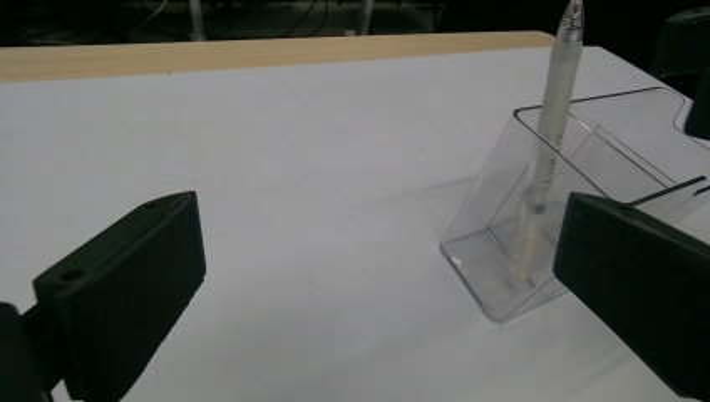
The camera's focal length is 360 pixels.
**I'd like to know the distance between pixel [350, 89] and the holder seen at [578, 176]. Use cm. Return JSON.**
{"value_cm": 24.1}

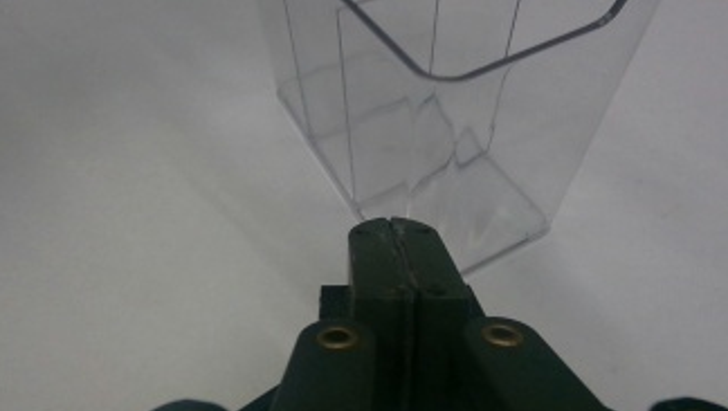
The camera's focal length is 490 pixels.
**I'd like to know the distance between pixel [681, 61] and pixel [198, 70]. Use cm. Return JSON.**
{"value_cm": 22.3}

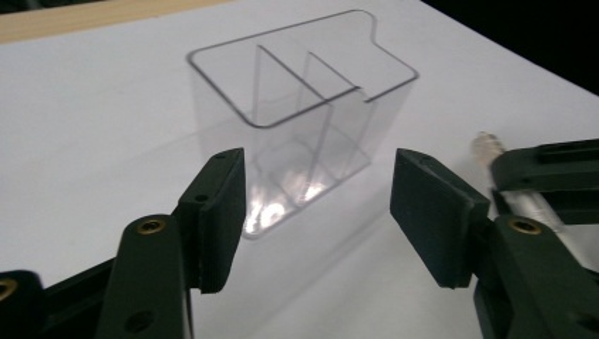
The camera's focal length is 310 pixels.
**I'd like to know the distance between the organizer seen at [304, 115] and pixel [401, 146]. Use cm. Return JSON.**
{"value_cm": 17.4}

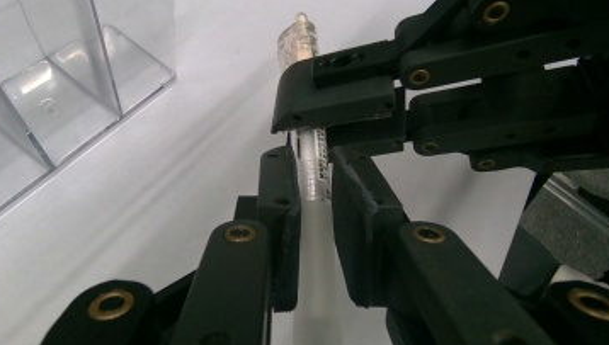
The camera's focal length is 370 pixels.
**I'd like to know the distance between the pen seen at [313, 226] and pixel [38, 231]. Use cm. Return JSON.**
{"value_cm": 13.3}

